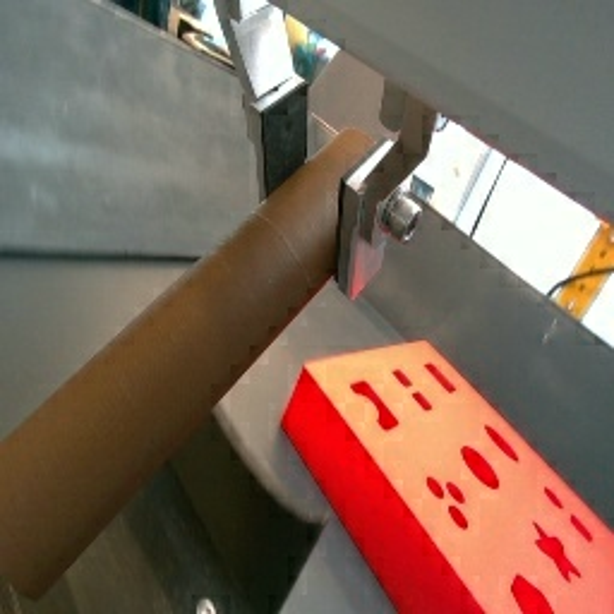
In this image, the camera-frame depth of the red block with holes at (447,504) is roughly 260 mm.
